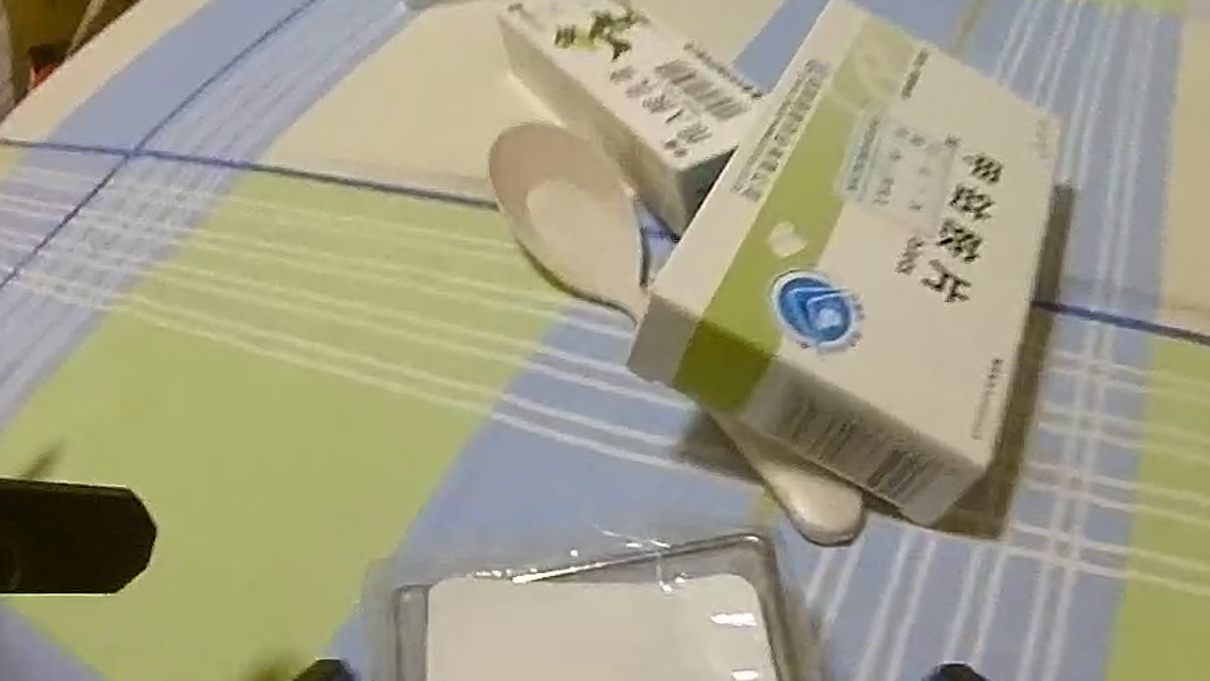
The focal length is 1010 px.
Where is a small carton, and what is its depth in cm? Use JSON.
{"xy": [840, 302], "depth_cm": 19.2}
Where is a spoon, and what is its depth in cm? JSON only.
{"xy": [562, 198], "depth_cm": 28.5}
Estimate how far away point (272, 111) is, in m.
0.36
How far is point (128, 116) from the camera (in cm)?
38.5
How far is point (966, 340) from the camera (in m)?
0.20
